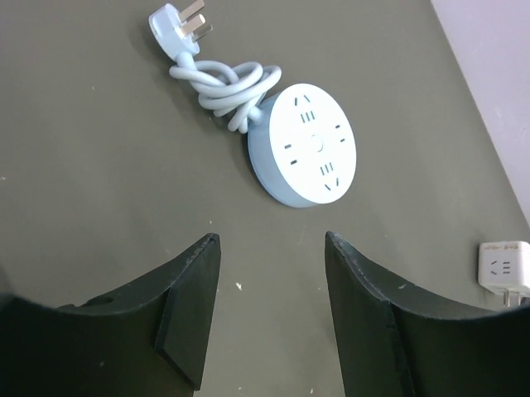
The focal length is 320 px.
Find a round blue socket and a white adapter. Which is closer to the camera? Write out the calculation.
Round blue socket: at (308, 145), depth ≈ 26.5 cm
White adapter: at (505, 268), depth ≈ 40.8 cm
Compare the depths: 26.5 < 40.8
Closer: round blue socket
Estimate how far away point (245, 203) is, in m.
0.26
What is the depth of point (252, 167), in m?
0.27
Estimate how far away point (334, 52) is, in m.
0.35
